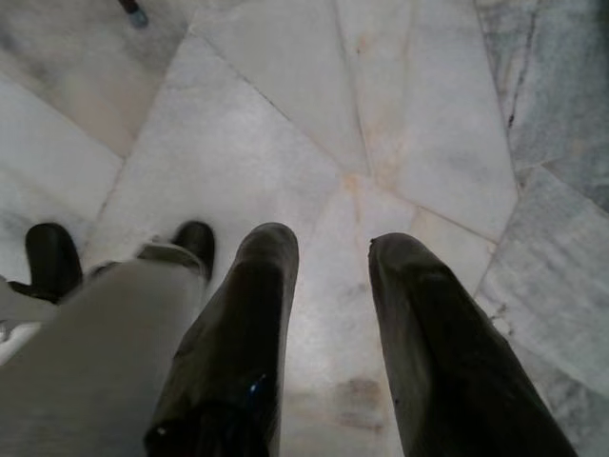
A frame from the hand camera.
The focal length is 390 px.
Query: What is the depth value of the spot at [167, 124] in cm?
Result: ~61.3 cm
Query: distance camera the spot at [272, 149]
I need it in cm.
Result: ~63.4 cm
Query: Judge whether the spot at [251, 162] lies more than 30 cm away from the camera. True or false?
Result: True
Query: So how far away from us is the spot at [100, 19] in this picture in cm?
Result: ~59.2 cm
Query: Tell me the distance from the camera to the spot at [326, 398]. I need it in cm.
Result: ~67.7 cm
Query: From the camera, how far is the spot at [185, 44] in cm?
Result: ~60.9 cm
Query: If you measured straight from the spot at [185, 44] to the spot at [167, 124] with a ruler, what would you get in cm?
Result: ~12.9 cm
